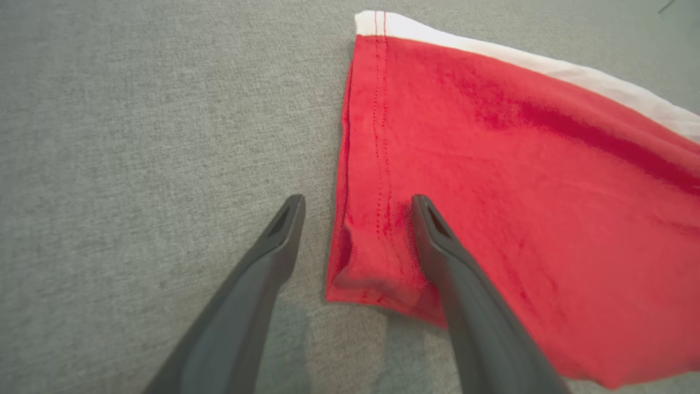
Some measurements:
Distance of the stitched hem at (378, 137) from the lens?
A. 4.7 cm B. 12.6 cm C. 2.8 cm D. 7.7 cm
B
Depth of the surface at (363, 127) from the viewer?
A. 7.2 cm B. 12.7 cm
B
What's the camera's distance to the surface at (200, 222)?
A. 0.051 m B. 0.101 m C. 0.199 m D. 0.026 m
B
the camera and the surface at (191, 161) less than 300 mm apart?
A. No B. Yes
B
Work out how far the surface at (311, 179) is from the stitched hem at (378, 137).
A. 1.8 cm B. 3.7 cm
B
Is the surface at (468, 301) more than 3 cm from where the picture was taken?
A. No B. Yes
B
